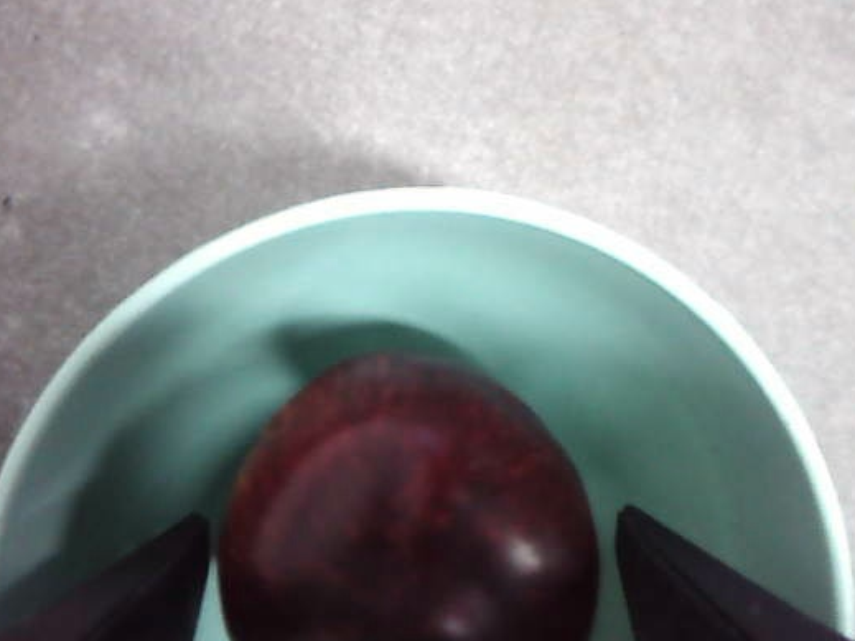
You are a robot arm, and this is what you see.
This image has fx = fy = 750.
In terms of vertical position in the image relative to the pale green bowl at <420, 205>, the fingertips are further down.
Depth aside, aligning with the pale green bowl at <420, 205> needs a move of 0.0 centimetres to the left and 5.3 centimetres up.
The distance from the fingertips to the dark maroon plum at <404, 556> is 2.6 centimetres.
